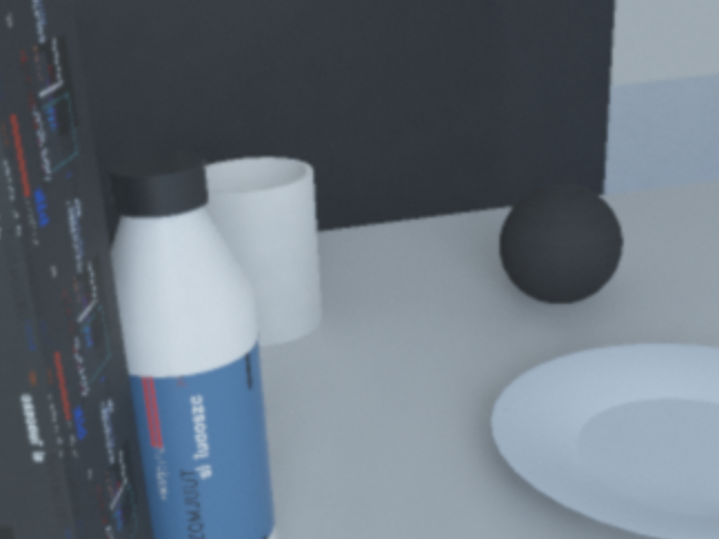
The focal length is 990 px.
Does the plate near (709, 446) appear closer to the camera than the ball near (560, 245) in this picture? yes
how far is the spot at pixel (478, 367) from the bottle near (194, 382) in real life about 0.224 meters
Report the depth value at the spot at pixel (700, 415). about 0.439 meters
